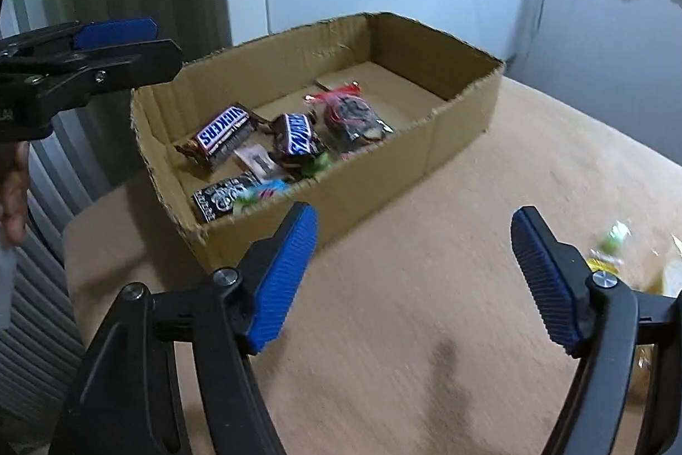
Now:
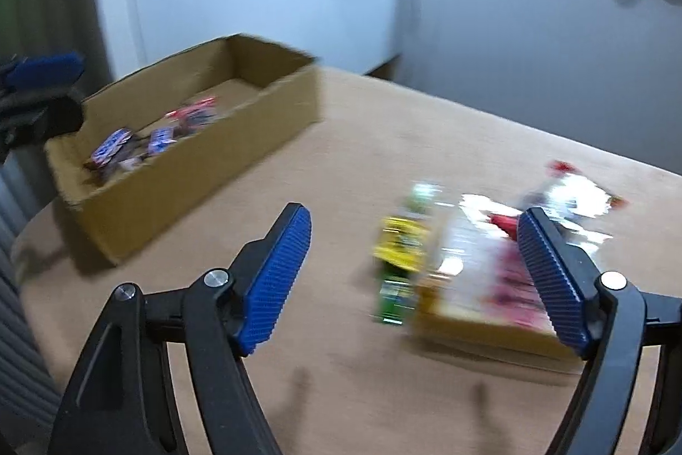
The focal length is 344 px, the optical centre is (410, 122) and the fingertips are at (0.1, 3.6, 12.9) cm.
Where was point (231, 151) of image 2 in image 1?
[411, 163]
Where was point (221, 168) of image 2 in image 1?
[394, 183]
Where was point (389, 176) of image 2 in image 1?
[570, 208]
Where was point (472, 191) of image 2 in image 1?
[659, 236]
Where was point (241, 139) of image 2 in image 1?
[425, 150]
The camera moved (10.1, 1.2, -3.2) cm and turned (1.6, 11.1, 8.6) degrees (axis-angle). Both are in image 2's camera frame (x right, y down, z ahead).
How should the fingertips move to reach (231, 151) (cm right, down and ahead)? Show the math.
Match in image 1: (411, 163)
Lens distortion: too large to triangulate
Depth by eye ≈ 23.7 cm
Right of the camera ≈ -13.8 cm
Down from the camera ≈ 2.2 cm
Offset = (right, down, depth) - fingertips = (-13.8, 2.2, 23.7) - (0.1, 3.6, 12.9) = (-13.9, -1.4, 10.8) cm
Between the fingers? no
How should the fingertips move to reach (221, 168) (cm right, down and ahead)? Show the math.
Match in image 1: (394, 183)
Lens distortion: too large to triangulate
Depth by eye ≈ 23.2 cm
Right of the camera ≈ -14.5 cm
Down from the camera ≈ 3.5 cm
Offset = (right, down, depth) - fingertips = (-14.5, 3.5, 23.2) - (0.1, 3.6, 12.9) = (-14.6, -0.1, 10.3) cm
Between the fingers? no
